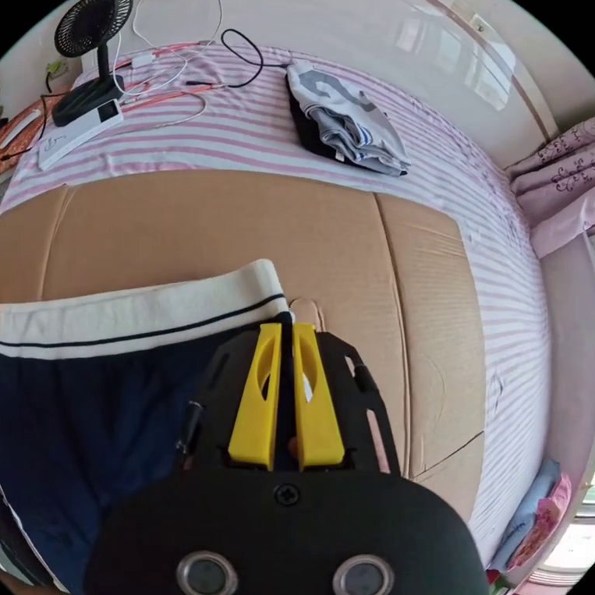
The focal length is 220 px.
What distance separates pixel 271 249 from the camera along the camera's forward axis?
1.105ft

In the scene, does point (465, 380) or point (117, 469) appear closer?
point (117, 469)

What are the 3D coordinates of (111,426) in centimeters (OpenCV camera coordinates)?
(-24.0, 15.7, 18.1)

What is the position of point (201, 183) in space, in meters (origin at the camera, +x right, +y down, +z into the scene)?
(-0.158, -0.198, 0.327)

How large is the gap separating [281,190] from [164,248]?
0.224 meters

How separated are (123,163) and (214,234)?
0.886ft

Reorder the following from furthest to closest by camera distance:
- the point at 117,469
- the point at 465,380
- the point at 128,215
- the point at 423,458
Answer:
the point at 465,380 > the point at 423,458 > the point at 128,215 > the point at 117,469

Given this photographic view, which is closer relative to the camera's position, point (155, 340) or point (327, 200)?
point (155, 340)

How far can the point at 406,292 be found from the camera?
1.346 ft

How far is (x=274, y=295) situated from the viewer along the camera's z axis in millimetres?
279

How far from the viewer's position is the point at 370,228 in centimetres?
42.0

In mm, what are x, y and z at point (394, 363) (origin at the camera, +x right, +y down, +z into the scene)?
(177, 114, 362)

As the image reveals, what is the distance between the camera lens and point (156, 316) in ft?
0.782

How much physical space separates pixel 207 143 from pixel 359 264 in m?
0.384

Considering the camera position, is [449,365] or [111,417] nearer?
[111,417]

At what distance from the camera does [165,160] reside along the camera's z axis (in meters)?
0.329

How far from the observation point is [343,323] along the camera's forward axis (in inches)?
13.69

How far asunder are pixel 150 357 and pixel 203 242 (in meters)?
0.177

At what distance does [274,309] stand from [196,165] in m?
0.313

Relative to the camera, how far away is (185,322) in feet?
0.814

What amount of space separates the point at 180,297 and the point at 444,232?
63.4 cm

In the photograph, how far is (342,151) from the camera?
0.425 m

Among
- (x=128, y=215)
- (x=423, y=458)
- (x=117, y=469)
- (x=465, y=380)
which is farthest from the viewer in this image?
(x=465, y=380)
